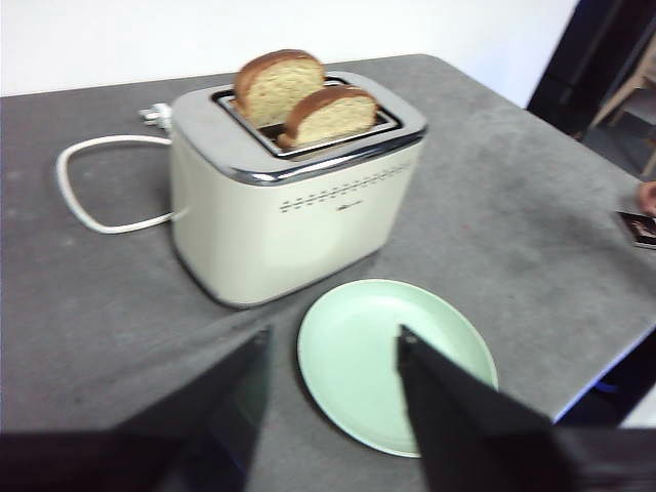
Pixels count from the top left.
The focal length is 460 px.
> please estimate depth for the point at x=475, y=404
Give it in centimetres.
The camera is 8.6 centimetres from the point at x=475, y=404.
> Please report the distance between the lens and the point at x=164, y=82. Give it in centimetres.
Close to 81.5 centimetres.
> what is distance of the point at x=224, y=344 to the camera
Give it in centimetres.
Estimated at 45.9 centimetres.
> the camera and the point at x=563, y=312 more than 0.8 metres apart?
no
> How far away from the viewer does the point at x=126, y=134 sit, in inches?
That's 26.8 inches.
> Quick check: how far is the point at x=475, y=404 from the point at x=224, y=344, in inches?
Somewhere around 15.8 inches.
